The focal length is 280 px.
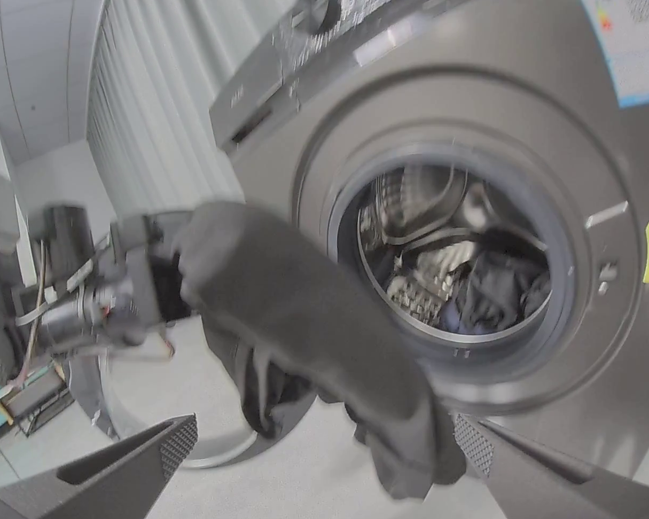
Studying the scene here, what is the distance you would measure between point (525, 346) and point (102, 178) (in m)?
4.685

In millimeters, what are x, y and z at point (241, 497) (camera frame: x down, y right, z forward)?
(640, -224, 571)

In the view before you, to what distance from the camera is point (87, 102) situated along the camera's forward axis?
2472 millimetres

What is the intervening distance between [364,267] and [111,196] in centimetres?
415.4

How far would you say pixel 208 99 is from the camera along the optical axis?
116.8cm

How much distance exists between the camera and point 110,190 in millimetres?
3134

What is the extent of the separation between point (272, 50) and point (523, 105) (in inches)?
11.58

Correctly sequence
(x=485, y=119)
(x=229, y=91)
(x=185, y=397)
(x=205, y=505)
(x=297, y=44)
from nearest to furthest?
(x=485, y=119) → (x=297, y=44) → (x=229, y=91) → (x=205, y=505) → (x=185, y=397)

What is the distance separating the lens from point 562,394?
25.0cm

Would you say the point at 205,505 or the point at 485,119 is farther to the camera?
the point at 205,505

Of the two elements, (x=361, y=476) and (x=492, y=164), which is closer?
(x=492, y=164)

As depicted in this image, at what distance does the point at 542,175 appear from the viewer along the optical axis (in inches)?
7.97

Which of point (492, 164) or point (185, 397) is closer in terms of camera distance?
point (492, 164)

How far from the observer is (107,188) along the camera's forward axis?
10.561 ft

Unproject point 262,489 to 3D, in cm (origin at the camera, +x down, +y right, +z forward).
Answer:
(61.2, -16.6, 58.3)

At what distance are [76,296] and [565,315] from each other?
44.3cm

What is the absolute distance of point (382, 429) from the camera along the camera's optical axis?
191 millimetres

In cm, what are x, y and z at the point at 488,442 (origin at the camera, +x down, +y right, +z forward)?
(5.9, 5.4, 7.1)

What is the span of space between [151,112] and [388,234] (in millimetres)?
1838

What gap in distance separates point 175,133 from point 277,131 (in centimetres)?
150.2

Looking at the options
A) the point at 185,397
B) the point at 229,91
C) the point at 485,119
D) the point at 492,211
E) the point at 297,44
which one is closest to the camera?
the point at 485,119

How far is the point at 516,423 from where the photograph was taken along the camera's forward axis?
307 millimetres

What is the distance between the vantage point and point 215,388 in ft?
3.905
